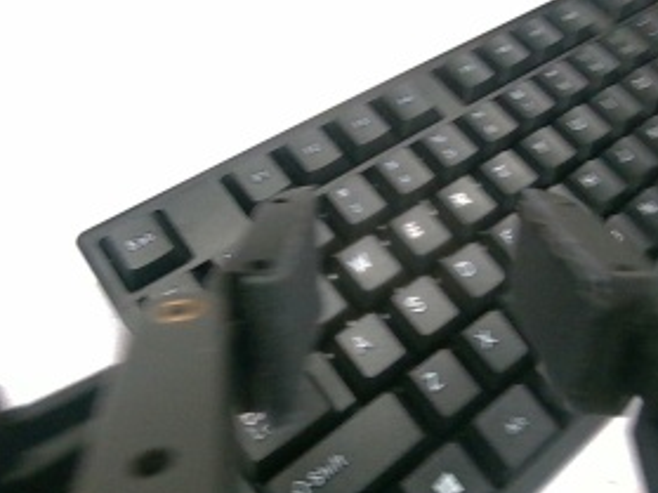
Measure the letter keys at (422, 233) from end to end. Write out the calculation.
Real size ≈ 1.4 cm
Endpoints: (408, 210), (433, 250)
Size in pixels = √((433 − 408)² + (250 − 210)²) = 47 px
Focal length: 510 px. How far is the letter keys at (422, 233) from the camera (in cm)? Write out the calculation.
Depth = focal length × real size / size in pixels = 510 × 1.4 / 47 = 15.2 cm
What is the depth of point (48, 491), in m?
0.065
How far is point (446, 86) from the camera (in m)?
0.180
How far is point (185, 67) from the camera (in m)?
0.193
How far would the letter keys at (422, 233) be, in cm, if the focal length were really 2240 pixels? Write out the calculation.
Depth = focal length × real size / size in pixels = 2240 × 1.4 / 47 = 66.7 cm
